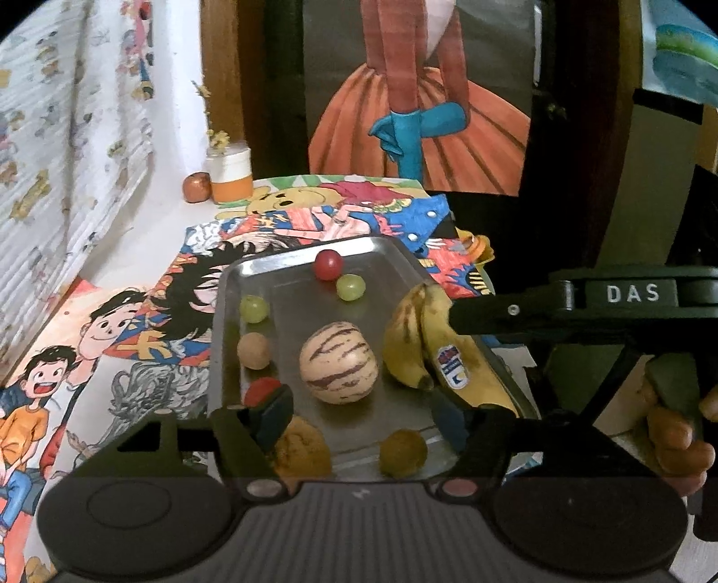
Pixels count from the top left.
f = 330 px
Prompt: From where the camera sits, is the striped pale melon farther or closer than the tray at pixel (303, 302)?
Response: closer

Prompt: Considering the gripper fingers open to 3in, is the striped pale melon too wide to fit between them?
Response: no

